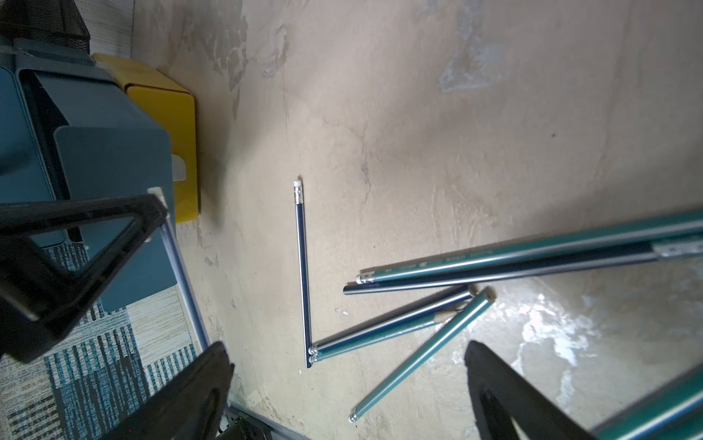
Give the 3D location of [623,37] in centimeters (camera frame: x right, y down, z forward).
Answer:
(10.0, -6.1, 8.9)

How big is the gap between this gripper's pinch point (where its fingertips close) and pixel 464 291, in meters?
0.083

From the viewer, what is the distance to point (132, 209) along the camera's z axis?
144 millimetres

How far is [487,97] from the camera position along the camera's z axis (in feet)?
0.394

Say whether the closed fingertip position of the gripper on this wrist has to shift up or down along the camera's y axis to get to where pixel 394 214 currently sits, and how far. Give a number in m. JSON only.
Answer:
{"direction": "up", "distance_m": 0.053}

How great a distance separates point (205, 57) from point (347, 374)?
372 mm

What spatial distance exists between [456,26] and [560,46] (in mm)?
46

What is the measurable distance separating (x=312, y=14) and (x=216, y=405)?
0.223m

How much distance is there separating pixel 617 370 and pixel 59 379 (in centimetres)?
90.2

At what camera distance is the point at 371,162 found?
0.562 ft

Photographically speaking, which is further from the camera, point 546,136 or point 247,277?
point 247,277

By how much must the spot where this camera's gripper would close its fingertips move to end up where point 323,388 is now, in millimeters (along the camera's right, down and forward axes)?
(-26, 122, 172)

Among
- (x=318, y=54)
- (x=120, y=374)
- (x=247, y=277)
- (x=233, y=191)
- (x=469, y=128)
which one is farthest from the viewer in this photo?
(x=120, y=374)

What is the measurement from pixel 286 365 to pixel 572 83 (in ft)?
1.164

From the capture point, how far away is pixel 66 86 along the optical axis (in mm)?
235

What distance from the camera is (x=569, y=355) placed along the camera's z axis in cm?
11.8

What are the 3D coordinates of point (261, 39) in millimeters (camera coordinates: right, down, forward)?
(-78, -152, 225)

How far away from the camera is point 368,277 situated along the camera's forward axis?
18.6 cm

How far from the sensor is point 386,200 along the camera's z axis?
0.555 feet

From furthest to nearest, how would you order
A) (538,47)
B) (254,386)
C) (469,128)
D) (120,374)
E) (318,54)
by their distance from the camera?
(120,374), (254,386), (318,54), (469,128), (538,47)

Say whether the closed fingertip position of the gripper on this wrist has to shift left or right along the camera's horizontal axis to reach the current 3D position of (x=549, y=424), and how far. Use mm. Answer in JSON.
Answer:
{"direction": "right", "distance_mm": 49}

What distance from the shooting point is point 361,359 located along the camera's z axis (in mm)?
218

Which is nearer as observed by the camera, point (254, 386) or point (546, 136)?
point (546, 136)

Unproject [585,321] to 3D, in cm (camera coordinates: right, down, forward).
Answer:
(10.8, 4.3, 11.1)

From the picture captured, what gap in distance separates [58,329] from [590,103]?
26.1cm

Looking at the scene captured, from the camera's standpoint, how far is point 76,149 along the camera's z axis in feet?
0.600

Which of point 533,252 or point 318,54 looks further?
point 318,54
